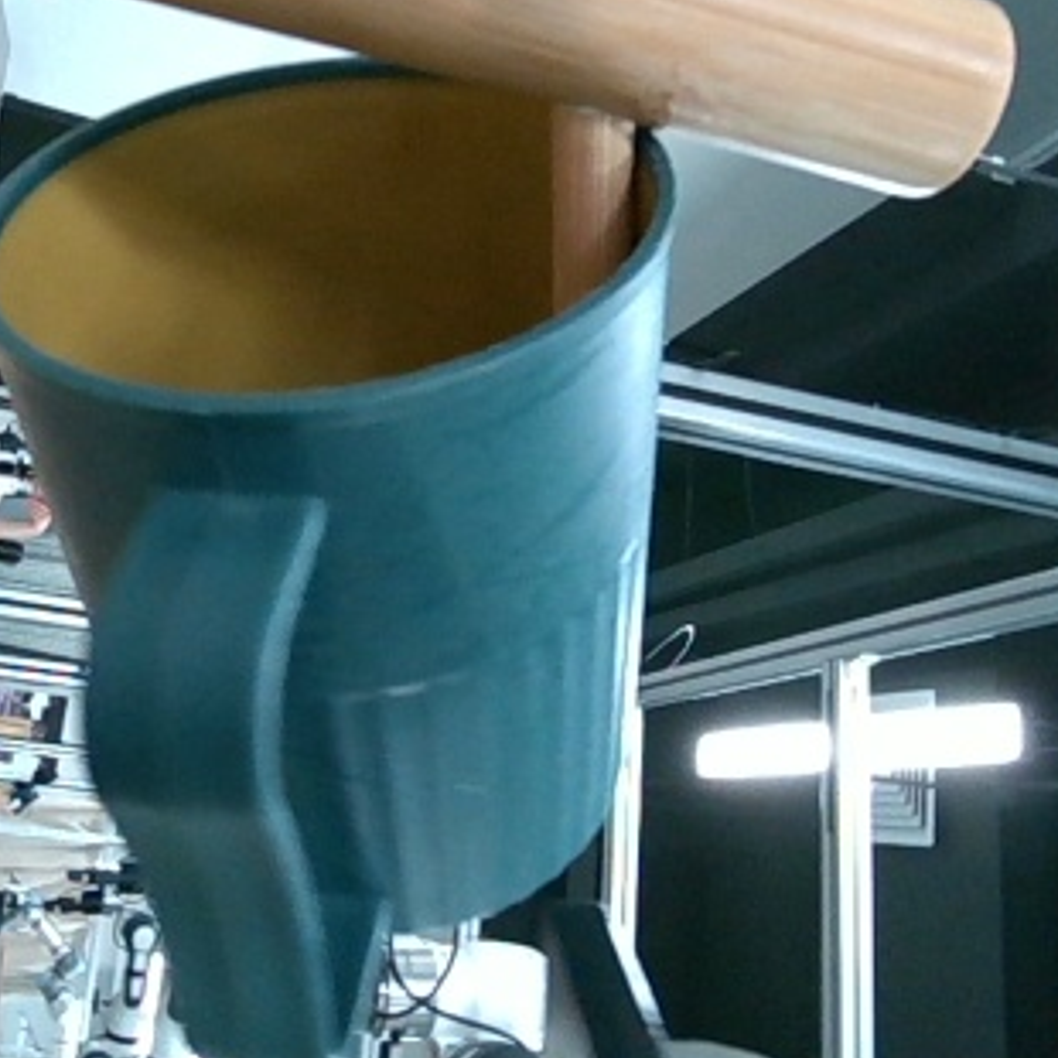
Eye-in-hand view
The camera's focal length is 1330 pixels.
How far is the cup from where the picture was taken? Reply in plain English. Measured from the camera, the cup is 132 mm away.
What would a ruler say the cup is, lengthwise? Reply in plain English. Based on the photo, the length of the cup is estimated at 115 mm.
